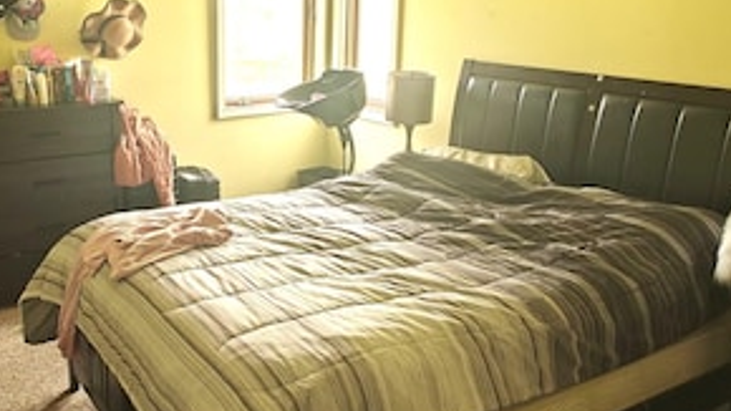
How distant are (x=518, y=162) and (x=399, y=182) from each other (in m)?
0.52

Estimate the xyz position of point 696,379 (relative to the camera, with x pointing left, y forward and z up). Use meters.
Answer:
(-1.10, 2.67, -0.58)

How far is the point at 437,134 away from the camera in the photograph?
4.06 meters

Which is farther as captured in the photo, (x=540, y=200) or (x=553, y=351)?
(x=540, y=200)

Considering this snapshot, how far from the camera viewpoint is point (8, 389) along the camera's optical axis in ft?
8.97

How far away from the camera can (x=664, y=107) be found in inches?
119

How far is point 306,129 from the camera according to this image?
4.86 meters

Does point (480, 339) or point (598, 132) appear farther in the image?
point (598, 132)

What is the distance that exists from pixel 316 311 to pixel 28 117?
208 cm

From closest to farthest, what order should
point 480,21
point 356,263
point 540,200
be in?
point 356,263 < point 540,200 < point 480,21

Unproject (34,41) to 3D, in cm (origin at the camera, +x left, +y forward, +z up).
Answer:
(178, 358, 88)

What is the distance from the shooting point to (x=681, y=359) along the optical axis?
258 centimetres

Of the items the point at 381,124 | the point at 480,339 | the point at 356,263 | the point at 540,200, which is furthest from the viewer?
the point at 381,124

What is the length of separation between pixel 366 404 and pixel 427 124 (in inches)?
95.9

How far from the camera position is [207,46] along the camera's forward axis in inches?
166

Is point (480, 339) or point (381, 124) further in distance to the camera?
point (381, 124)

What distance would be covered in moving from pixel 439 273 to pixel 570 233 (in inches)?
23.3

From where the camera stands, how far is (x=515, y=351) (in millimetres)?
2027

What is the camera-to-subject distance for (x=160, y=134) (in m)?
3.82

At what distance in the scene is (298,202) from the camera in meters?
2.99

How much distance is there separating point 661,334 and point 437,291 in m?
0.75

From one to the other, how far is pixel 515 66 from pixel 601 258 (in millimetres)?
1412

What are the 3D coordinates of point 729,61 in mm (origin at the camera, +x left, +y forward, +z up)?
(-1337, 2871, 548)
